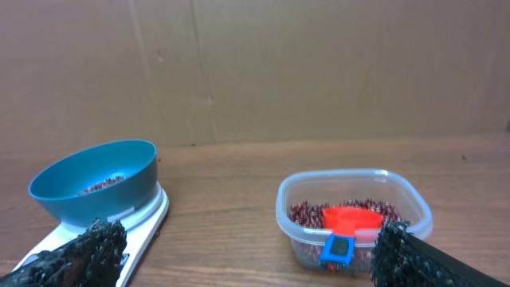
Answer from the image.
Operator: How should I move, left or right, to get my gripper in line with the bowl located at (121,158)?
Robot: Left
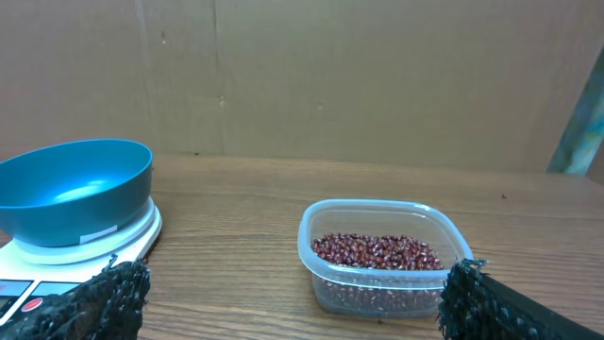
Operator: How should I move, left or right, to get my gripper in line with the white scale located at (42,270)?
Robot: Left
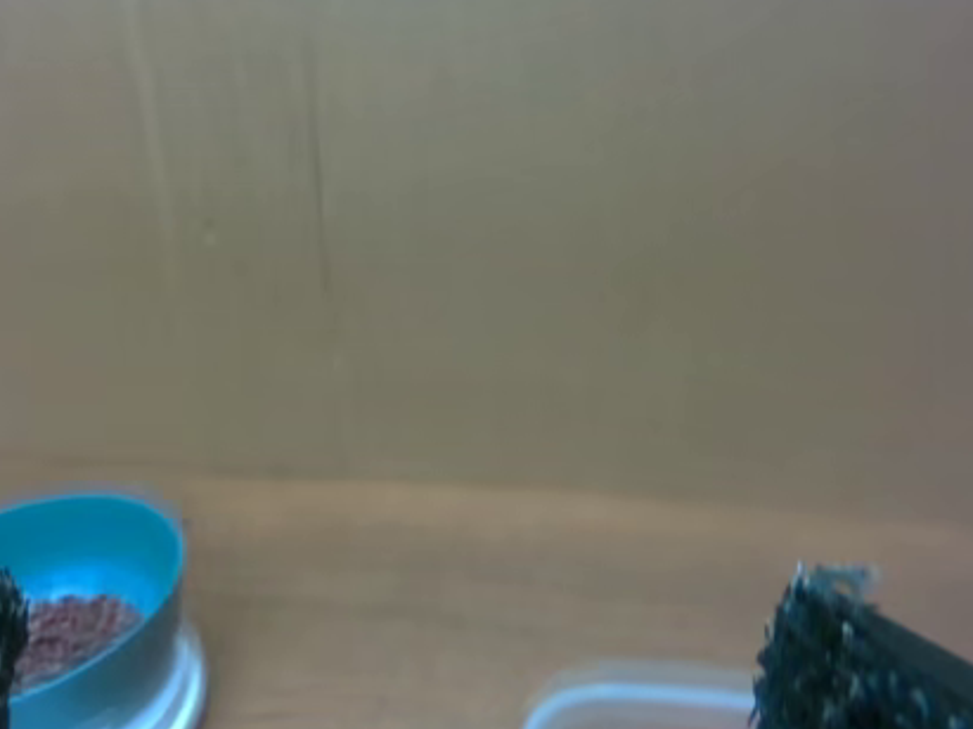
Operator: How should I move, left or right, to get my gripper in line with the bowl located at (81,543)?
Robot: Left
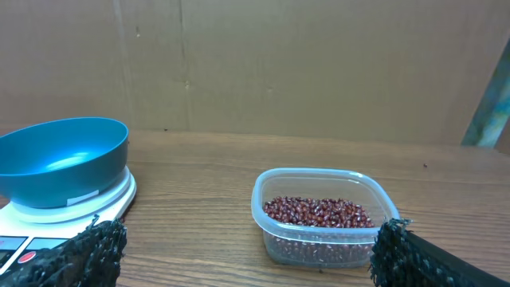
Operator: How should I move, left or right, to get my gripper in line with the blue bowl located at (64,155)?
Robot: Left
